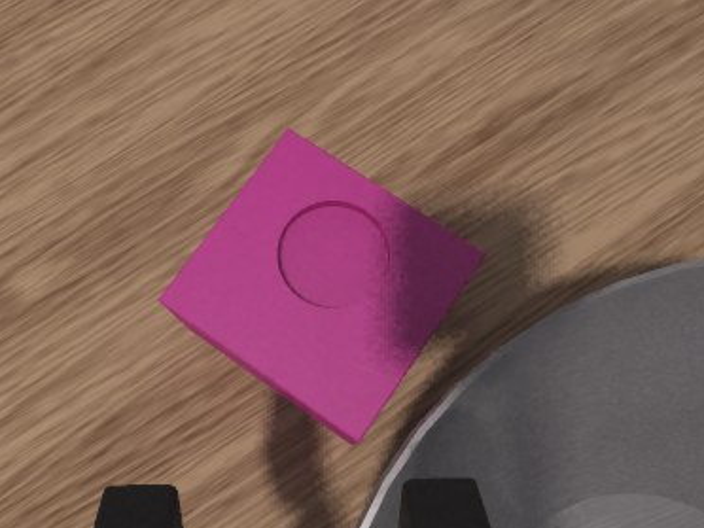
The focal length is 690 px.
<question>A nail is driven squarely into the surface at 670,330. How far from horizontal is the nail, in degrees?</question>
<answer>25</answer>
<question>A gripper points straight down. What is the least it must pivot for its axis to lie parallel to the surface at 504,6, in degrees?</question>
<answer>90</answer>
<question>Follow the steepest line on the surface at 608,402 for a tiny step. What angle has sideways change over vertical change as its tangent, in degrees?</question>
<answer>47</answer>
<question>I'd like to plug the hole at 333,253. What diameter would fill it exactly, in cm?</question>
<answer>3</answer>
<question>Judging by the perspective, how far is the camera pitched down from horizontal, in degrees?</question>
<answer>74</answer>
